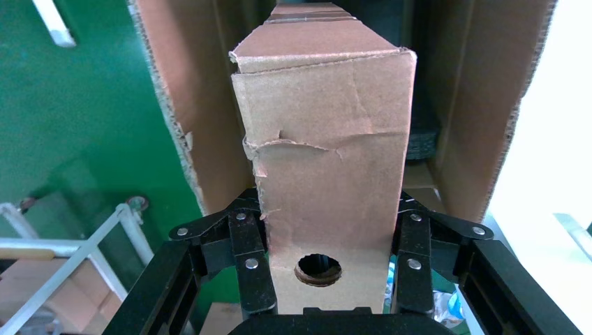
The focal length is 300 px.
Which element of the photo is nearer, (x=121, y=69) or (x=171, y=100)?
(x=171, y=100)

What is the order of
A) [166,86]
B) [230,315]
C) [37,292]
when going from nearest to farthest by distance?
[166,86] < [37,292] < [230,315]

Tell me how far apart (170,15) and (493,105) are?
11.44 inches

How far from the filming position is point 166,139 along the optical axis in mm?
1332

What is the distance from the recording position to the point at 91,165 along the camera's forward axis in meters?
1.501

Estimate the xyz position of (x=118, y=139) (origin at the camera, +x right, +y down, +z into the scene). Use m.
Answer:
(-0.808, -0.145, 1.367)

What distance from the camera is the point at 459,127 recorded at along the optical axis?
0.344m

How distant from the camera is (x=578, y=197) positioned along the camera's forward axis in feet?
3.317

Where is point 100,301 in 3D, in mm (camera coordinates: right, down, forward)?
(-790, 526, 1209)

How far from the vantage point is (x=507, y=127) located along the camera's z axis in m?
0.238

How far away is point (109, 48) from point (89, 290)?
3.040 ft

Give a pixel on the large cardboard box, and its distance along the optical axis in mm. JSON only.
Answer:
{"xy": [475, 104], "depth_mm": 300}

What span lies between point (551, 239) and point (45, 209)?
95.87 inches

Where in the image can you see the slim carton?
[329,139]

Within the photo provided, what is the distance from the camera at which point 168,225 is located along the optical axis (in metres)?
1.701

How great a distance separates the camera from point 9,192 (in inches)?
68.47

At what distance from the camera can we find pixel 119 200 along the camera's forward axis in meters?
1.636

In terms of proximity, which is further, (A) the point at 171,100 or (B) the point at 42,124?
(B) the point at 42,124

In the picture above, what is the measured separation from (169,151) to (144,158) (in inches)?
5.66
